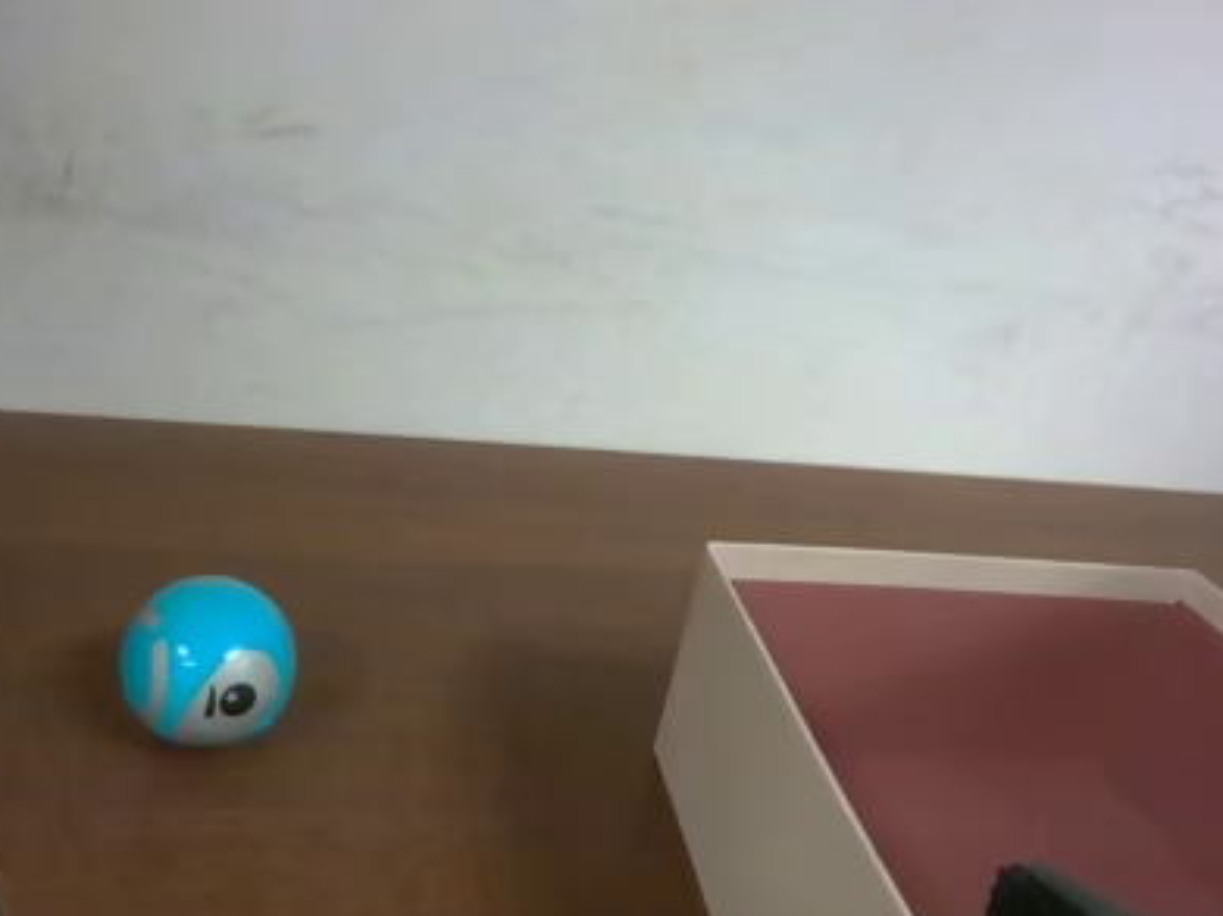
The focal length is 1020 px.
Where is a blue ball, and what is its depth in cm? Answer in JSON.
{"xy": [208, 645], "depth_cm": 33.2}
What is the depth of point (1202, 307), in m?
0.644
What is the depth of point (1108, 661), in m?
0.387
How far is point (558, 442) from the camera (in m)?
0.637
